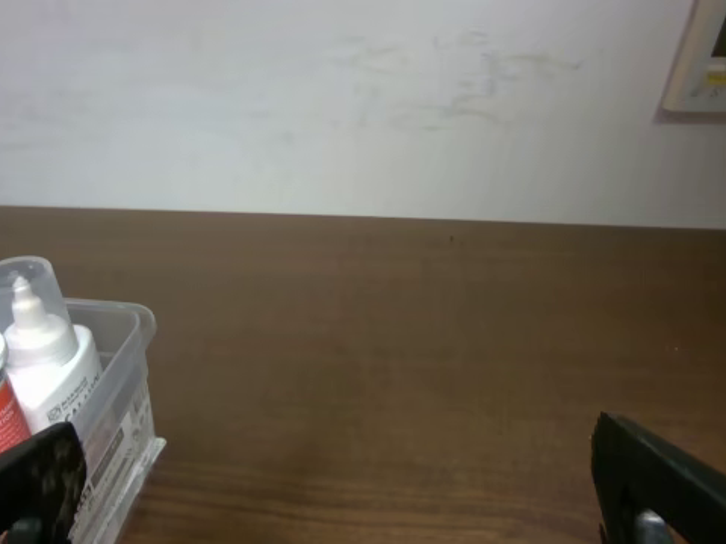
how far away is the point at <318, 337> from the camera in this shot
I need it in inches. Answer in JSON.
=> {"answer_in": 15.9}
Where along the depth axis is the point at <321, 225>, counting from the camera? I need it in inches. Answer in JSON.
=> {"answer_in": 23.6}
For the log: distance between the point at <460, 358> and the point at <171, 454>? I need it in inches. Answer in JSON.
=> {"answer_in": 8.7}
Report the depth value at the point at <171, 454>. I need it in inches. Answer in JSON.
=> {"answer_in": 11.5}
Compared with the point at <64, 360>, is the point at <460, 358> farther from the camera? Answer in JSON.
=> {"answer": true}
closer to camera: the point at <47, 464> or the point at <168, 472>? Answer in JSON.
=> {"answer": "point at <47, 464>"}
